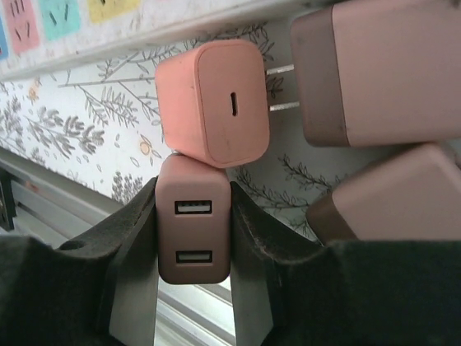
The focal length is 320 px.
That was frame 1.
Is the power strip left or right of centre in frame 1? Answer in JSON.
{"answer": "left"}
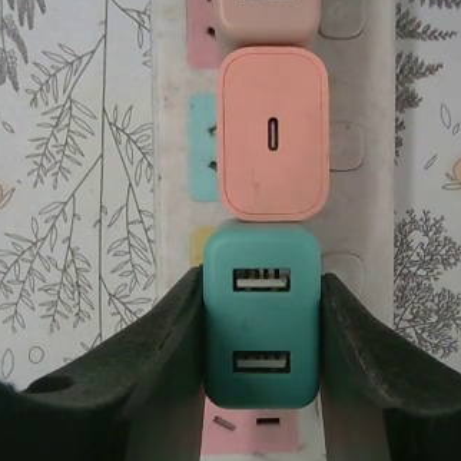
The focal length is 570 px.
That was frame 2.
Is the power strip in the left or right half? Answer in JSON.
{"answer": "right"}
